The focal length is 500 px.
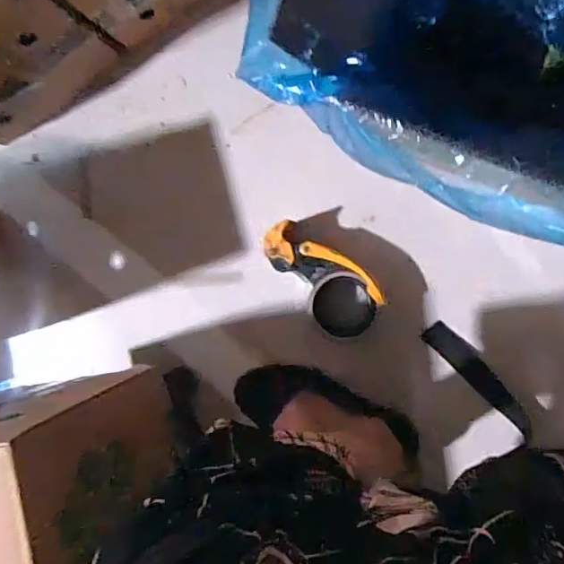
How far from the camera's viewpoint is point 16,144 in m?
0.688

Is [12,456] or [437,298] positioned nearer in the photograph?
[12,456]

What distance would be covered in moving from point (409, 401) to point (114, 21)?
0.573 m

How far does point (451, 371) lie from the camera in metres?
0.620

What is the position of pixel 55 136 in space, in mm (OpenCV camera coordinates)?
(-300, -195, 697)

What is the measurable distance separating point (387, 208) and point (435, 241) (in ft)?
0.236

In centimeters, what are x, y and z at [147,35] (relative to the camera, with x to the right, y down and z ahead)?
(-16.2, -30.4, 62.9)

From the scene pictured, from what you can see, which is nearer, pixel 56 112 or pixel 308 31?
pixel 308 31

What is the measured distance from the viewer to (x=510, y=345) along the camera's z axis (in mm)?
606

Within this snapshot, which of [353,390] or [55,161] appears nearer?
[353,390]

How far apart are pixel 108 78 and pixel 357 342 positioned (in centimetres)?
46.8

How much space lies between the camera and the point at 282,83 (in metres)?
0.373

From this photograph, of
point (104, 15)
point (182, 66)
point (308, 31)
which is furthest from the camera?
point (182, 66)

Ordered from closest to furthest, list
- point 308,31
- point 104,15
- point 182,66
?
point 308,31
point 104,15
point 182,66

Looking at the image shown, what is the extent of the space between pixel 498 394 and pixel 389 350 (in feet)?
0.478

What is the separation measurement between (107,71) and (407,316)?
0.494 meters

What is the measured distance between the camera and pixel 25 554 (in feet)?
1.270

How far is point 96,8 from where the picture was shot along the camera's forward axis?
1.836 feet

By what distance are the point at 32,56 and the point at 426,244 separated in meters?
0.508

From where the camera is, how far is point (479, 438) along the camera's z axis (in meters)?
0.611

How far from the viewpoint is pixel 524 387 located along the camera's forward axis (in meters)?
0.601

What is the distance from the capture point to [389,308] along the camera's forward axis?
62.4 centimetres

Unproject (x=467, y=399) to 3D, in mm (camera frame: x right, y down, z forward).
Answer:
(237, 148, 616)
